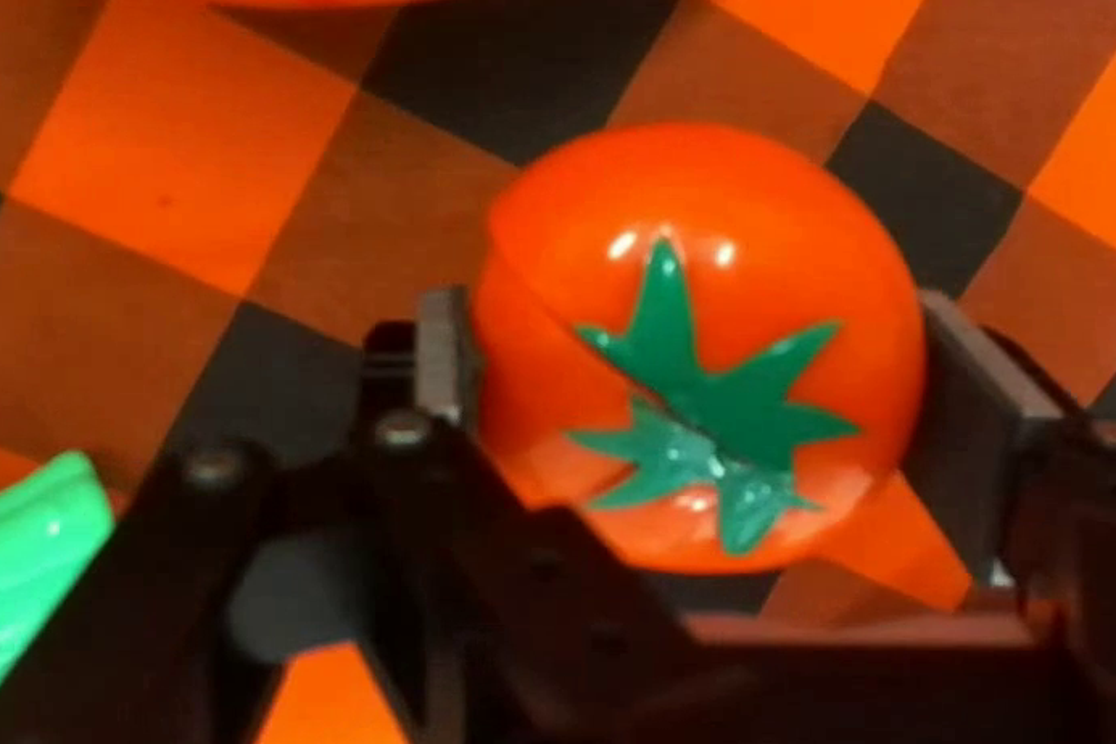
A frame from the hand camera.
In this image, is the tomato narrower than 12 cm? yep
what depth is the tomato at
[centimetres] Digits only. 15
